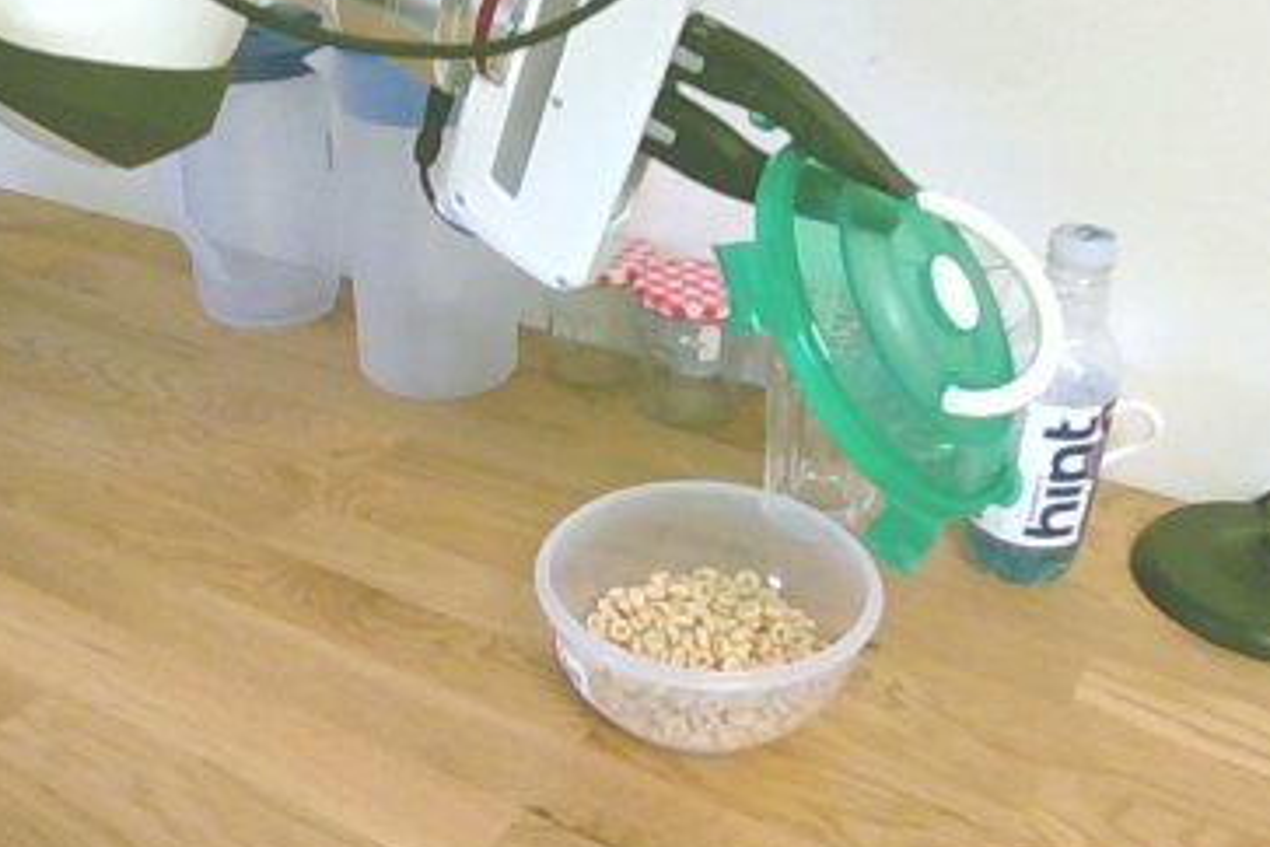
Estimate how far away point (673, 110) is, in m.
0.508
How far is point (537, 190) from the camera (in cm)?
54.8
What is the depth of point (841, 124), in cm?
49.3
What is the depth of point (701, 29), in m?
0.489
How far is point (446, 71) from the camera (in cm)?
53.2
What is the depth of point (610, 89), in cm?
50.9
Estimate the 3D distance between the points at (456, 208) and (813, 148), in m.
0.158
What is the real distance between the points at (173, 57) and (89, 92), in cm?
3.1
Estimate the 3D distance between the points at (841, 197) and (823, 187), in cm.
0.7
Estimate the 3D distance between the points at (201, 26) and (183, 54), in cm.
1.1
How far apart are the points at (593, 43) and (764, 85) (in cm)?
6.6
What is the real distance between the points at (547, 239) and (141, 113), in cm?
17.2
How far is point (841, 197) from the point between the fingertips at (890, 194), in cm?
1.9
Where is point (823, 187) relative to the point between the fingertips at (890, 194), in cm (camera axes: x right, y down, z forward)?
-2.5, -0.2, -0.1
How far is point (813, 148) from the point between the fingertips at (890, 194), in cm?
3.4
